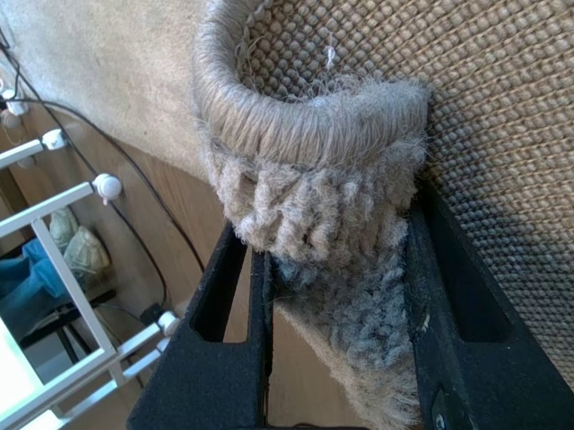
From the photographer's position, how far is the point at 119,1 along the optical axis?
0.527 meters

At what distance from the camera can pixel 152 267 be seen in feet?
3.564

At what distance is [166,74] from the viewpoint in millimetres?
530

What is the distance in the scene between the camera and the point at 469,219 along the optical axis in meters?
0.139

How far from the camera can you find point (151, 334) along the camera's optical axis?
1.126 m

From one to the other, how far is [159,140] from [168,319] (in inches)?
23.72

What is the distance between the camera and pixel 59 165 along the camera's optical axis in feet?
4.306

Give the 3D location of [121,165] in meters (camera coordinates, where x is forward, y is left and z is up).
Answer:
(0.894, 0.300, 0.090)

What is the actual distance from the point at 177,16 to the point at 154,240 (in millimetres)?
582

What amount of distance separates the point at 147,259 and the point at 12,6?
552 mm

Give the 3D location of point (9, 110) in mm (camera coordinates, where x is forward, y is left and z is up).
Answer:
(1314, 742, 280)

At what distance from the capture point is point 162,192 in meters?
0.783

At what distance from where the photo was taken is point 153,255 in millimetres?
1026

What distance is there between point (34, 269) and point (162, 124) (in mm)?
1136

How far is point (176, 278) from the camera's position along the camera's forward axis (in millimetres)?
995

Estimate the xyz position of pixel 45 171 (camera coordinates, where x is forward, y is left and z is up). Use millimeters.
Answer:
(1469, 721, 131)

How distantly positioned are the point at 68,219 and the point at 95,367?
0.585 m
